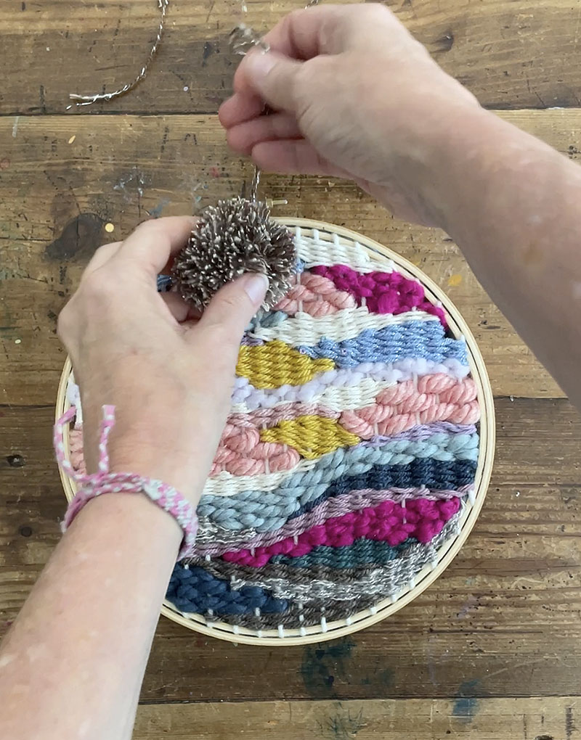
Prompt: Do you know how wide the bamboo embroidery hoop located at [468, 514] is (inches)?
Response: I'd estimate 8.7 inches.

